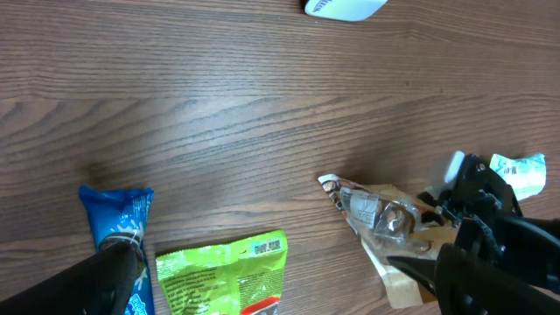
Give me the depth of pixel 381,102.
15.1 inches
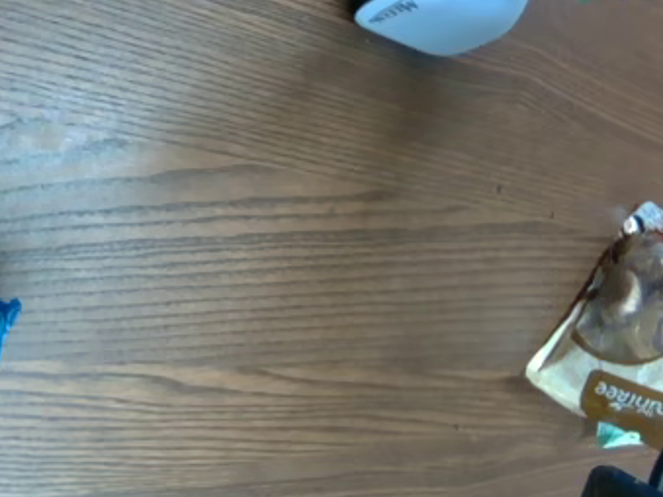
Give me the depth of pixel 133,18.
12.6 inches
